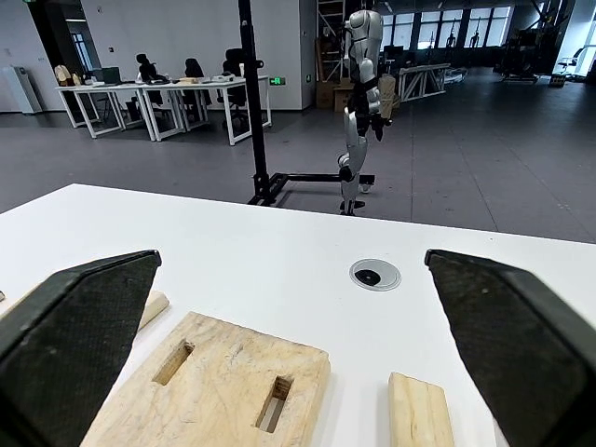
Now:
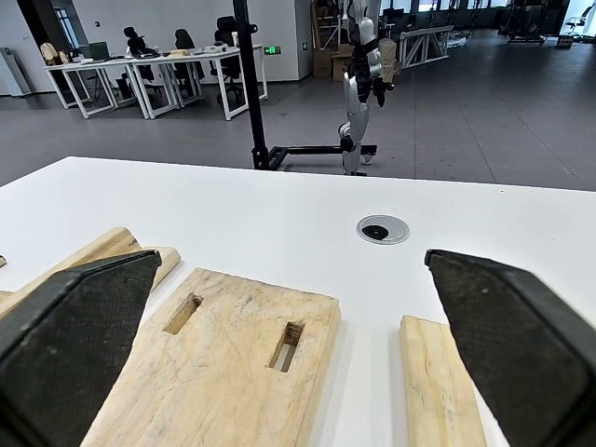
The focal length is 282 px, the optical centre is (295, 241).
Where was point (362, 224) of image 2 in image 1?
[355, 268]
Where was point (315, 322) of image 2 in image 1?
[303, 378]
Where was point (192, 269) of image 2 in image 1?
[185, 313]
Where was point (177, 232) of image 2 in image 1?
[174, 269]
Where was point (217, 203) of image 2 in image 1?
[215, 239]
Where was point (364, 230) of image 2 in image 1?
[357, 274]
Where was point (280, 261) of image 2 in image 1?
[273, 304]
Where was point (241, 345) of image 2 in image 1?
[229, 400]
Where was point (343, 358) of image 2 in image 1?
[330, 415]
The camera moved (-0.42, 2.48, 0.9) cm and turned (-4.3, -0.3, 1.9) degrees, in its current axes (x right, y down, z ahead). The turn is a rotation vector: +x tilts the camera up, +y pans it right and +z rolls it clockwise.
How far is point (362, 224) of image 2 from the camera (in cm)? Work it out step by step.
In image 1: (355, 268)
Lens distortion: small
Corrected for the turn = (355, 268) rotated by (4.3, 0.3, -1.9) degrees = (357, 245)
Shift in y = 245 − 224 = 21 px
Pixels from centre = 245 − 241 = 4 px
Depth = (focal length × move down − pixels from centre × move ahead) ÷ shift = (282 × 2.48 − 4 × 0.9) ÷ 21 = (699.36 − 3.6) ÷ 21 = 695.76 ÷ 21 = 33.1 cm
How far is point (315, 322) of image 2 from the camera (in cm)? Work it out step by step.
In image 1: (303, 378)
Lens distortion: small
Corrected for the turn = (303, 378) rotated by (4.3, 0.3, -1.9) degrees = (308, 352)
Shift in y = 352 − 322 = 30 px
Pixels from centre = 352 − 241 = 111 px
Depth = (focal length × move down − pixels from centre × move ahead) ÷ shift = (282 × 2.48 − 111 × 0.9) ÷ 30 = (699.36 − 99.9) ÷ 30 = 599.46 ÷ 30 = 20.0 cm
